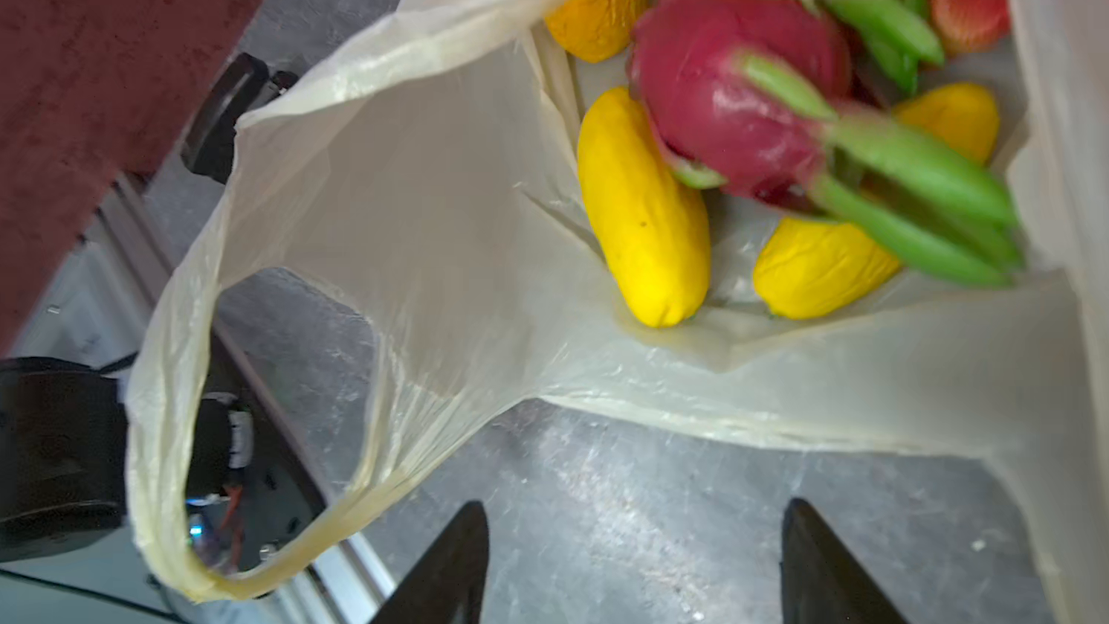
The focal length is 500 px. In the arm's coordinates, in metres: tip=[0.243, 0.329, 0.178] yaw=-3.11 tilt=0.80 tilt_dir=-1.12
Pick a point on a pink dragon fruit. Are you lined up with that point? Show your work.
Pink dragon fruit: at (734, 100)
Going straight down, the gripper lands at: (761, 447)
Error right in the picture ≈ 0.010 m (measured in the arm's xy plane; from this camera angle, the point appears left of the landing spot)
Error up in the picture ≈ 0.124 m
Picture right, in the arm's axes = (cos(yaw), sin(yaw)) = (cos(-3.11), sin(-3.11)) = (-1.000, -0.032)
Picture up, in the arm's axes = (-sin(yaw), cos(yaw)) = (0.032, -1.000)
Move = error right * picture right + error up * picture up = 0.010 * (-1.000, -0.032) + 0.124 * (0.032, -1.000) = (-0.006, -0.124) m
Goal = tip + move = (0.243, 0.329) + (-0.006, -0.124) = (0.237, 0.205) m
Distance to move = sqrt((-0.006)^2 + (-0.124)^2) = 0.124 m
Lined up (within 0.02 m)? 0.124 >= 0.02, so no
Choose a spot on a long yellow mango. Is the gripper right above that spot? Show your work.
Long yellow mango: at (643, 209)
Going straight down, the gripper lands at: (761, 447)
Error right in the picture ≈ -0.039 m
Error up in the picture ≈ 0.100 m
Picture right, in the arm's axes = (cos(yaw), sin(yaw)) = (cos(-3.11), sin(-3.11)) = (-1.000, -0.032)
Picture up, in the arm's axes = (-sin(yaw), cos(yaw)) = (0.032, -1.000)
Move = error right * picture right + error up * picture up = -0.039 * (-1.000, -0.032) + 0.100 * (0.032, -1.000) = (0.042, -0.099) m
Goal = tip + move = (0.243, 0.329) + (0.042, -0.099) = (0.285, 0.230) m
Distance to move = sqrt(0.042^2 + (-0.099)^2) = 0.108 m
Lined up (within 0.02 m)? 0.108 >= 0.02, so no
